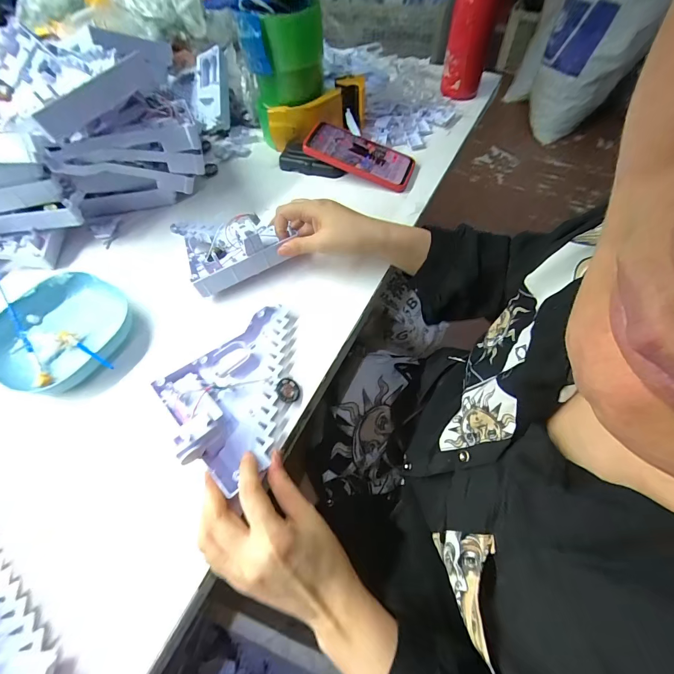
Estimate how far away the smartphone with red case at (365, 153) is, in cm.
50.6
